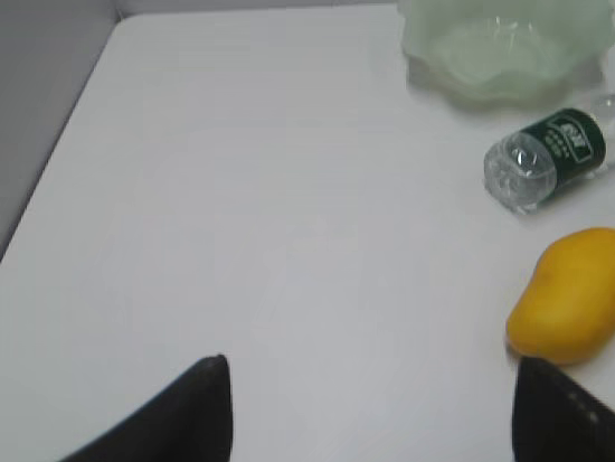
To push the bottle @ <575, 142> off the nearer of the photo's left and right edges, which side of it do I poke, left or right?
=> left
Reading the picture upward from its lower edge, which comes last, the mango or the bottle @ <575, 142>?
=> the bottle
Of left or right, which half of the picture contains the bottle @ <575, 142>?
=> right
